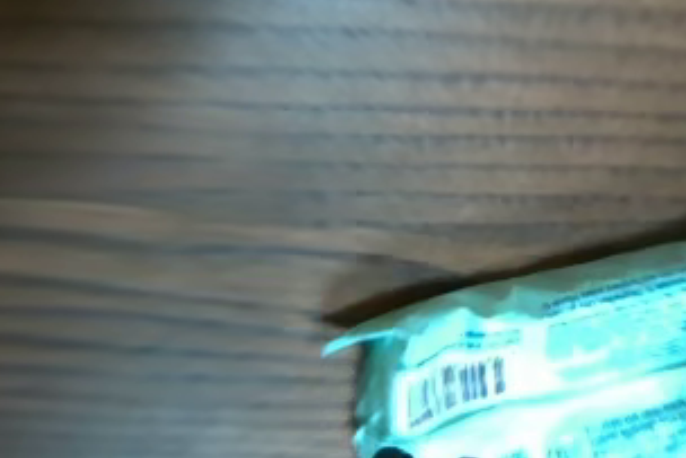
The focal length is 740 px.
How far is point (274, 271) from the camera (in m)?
0.15
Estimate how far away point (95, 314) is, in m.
0.14
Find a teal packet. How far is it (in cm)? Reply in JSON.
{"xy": [547, 373], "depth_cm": 16.2}
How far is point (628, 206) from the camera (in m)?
0.18
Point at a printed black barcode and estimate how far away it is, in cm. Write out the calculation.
Pixel: (452, 386)
Endpoints: (407, 404), (505, 367)
Apparent span = √((505 - 407)² + (404 - 367)²) = 105 px
Actual span ≈ 2.2 cm
Depth = focal length × actual span / apparent span = 740 × 2.2 / 105 = 15.5 cm
